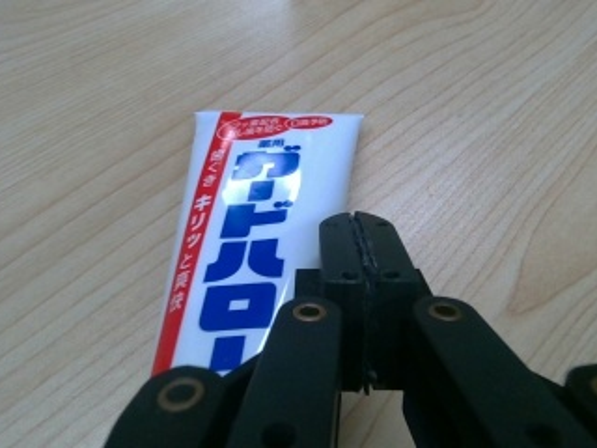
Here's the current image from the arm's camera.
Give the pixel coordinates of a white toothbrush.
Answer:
no white toothbrush in view
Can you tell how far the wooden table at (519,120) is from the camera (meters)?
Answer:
~0.15m
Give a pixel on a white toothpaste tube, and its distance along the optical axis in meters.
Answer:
(260,215), 0.12m
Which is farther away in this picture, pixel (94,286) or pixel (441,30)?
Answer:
pixel (441,30)
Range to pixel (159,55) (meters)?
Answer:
~0.18m
